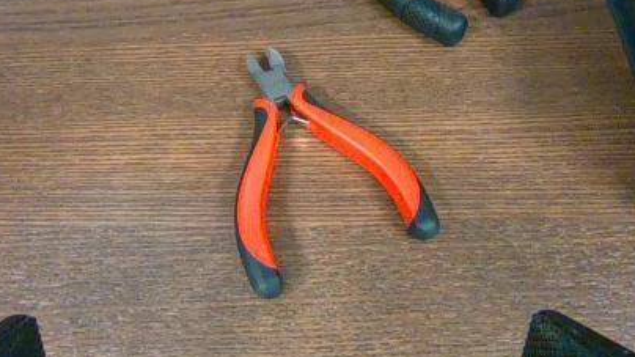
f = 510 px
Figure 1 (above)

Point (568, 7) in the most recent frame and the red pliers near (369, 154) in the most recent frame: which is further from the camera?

point (568, 7) in the most recent frame

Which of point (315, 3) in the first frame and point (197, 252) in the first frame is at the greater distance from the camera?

point (315, 3) in the first frame

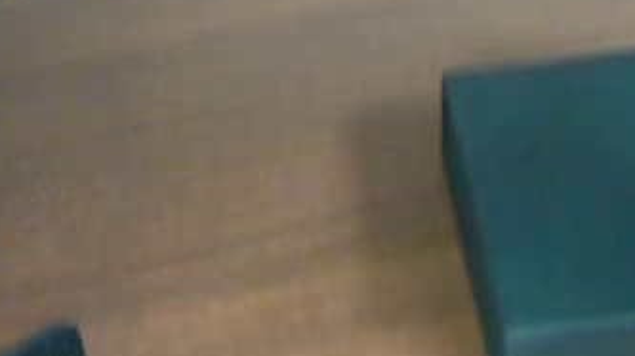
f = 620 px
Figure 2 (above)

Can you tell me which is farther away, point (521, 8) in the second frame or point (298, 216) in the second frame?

point (521, 8) in the second frame

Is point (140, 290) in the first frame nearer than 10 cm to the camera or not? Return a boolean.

false

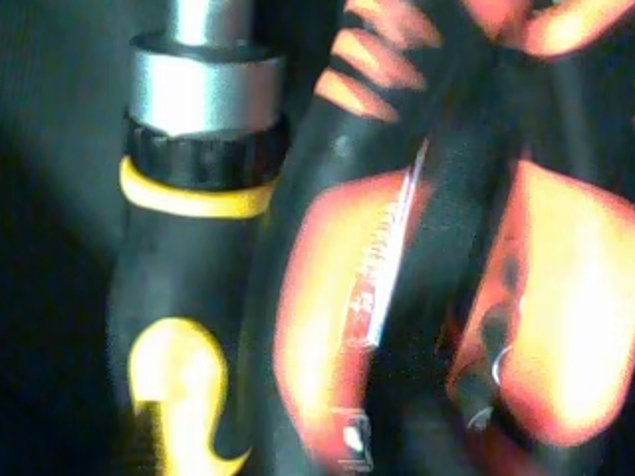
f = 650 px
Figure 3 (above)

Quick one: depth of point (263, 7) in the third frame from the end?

25.3 cm

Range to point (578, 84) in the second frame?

36.8 cm

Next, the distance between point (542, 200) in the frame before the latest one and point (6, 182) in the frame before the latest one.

40.1 cm

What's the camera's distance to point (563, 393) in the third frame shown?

8.1 cm

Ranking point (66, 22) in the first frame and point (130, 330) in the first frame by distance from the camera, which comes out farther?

point (66, 22) in the first frame

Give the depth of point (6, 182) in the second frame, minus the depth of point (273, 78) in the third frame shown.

41.2 cm

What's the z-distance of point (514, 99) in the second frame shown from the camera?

36.8 cm

